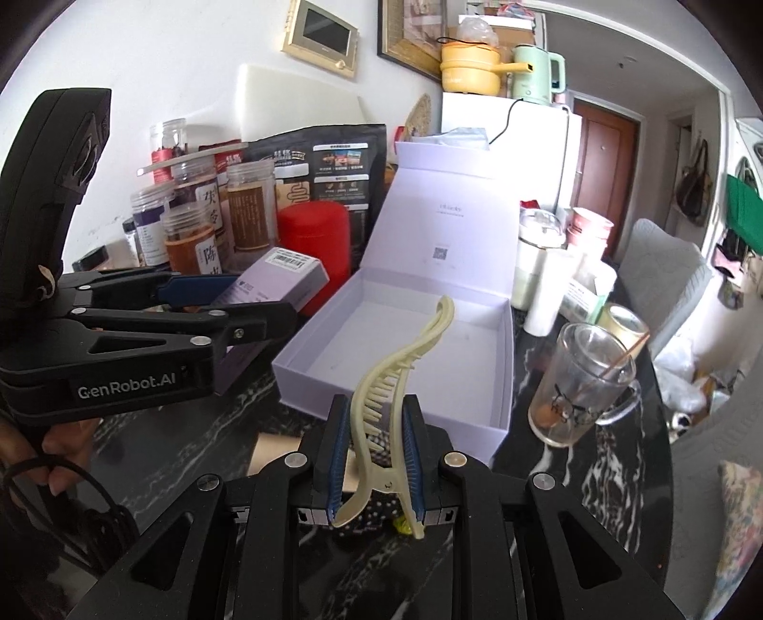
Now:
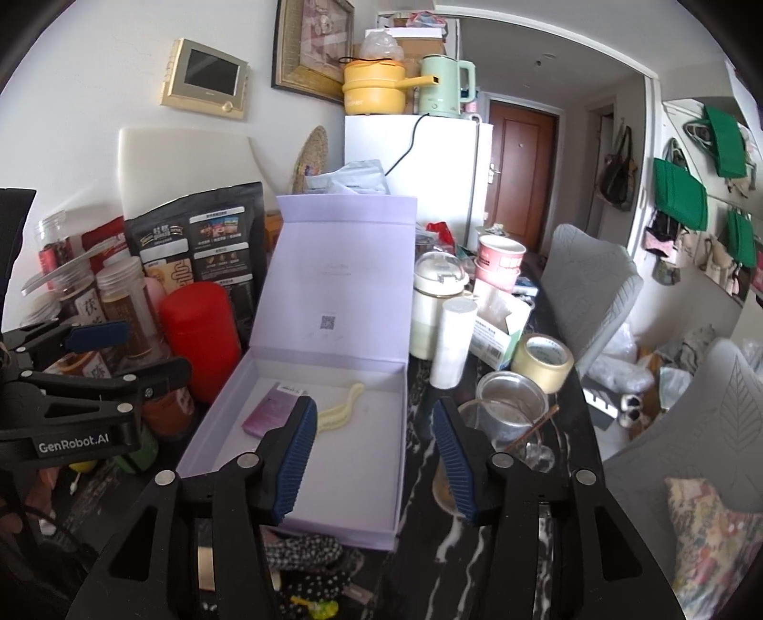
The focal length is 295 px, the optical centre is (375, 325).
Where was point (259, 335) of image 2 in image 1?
[372, 257]
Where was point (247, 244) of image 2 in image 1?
[367, 176]
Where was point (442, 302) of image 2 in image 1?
[543, 252]
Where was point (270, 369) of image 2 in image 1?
[378, 290]
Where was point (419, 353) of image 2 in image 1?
[517, 300]
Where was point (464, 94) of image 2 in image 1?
[554, 85]
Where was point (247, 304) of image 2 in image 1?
[359, 231]
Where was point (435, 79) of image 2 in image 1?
[529, 66]
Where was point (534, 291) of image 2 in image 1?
[615, 274]
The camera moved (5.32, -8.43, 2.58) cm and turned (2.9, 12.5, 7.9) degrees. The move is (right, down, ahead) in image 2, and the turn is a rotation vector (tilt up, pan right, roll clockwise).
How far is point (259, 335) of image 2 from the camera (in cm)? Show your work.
In image 1: (372, 257)
Lens distortion: small
Without the rotation = (372, 257) rotated by (-2.9, -12.5, -7.9) degrees = (298, 276)
Disparity in y = 276 − 335 = -59 px
Pixels from centre = 276 − 325 = -49 px
Depth = (focal length × move down − pixels from centre × move ahead) / disparity = (295 × (-8.43) − (-49) × 2.58) / (-59) = (-2486.85 − (-126.42)) / (-59) = -2360.43 / (-59) = 40.0 cm
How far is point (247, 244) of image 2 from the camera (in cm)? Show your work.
In image 1: (367, 176)
Lens distortion: too large to triangulate
Estimated depth ≈ 38.8 cm
